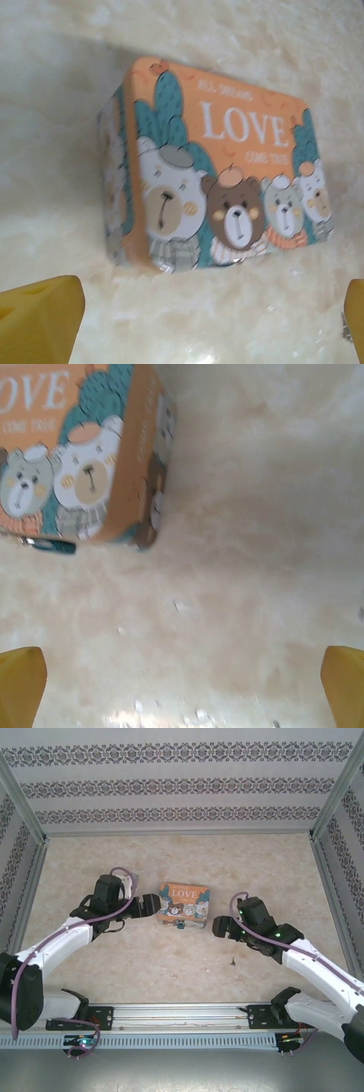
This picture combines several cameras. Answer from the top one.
Q1. How wide should I open the fingers to get around the box at 217,167 in inches? Return JSON.
A1. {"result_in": 5.1}

Q2. Estimate how far from the lens the box at 217,167 is. I need it in inches. Return JSON.
A2. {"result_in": 7.6}

Q3. I need the length of the box at 217,167. I need it in inches. Return JSON.
A3. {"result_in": 7.3}

